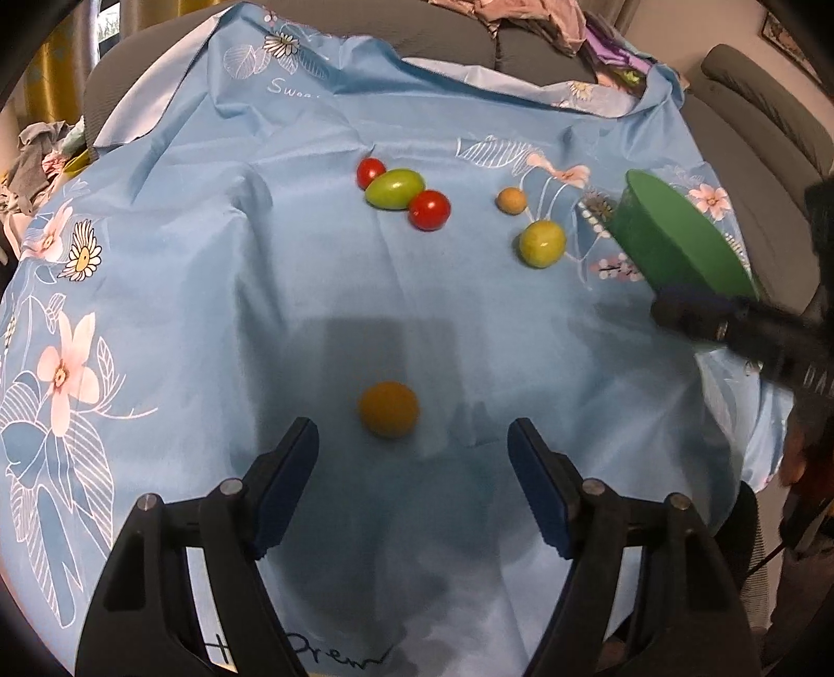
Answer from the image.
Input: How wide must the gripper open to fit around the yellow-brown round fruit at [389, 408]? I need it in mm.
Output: About 27mm.
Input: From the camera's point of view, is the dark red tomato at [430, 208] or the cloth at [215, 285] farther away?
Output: That's the dark red tomato.
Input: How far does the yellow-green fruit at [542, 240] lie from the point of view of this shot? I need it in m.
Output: The depth is 0.212m.
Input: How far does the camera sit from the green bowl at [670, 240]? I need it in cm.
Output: I'd say 17.3cm.
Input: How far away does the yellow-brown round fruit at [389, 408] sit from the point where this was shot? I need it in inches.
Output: It's roughly 5.5in from the lens.
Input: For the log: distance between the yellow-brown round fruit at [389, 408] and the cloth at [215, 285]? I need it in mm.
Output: Somewhere around 114mm.
